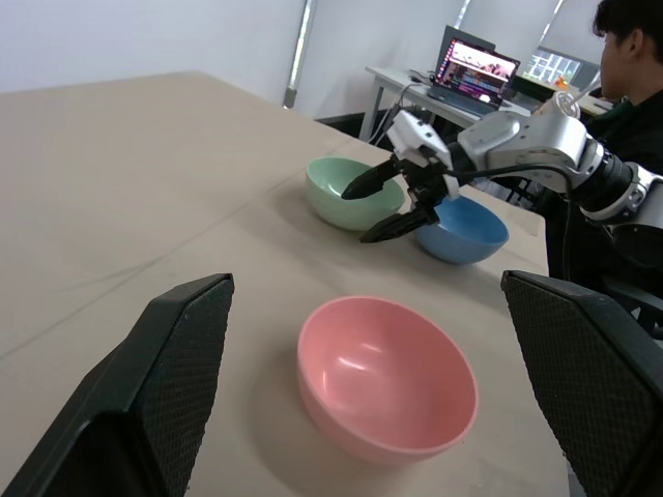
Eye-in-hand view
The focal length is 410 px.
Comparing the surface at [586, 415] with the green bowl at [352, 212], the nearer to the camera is the surface at [586, 415].
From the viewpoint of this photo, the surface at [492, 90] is 144 cm away.
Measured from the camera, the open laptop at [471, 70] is 144 cm away.
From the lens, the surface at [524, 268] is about 55 cm away.
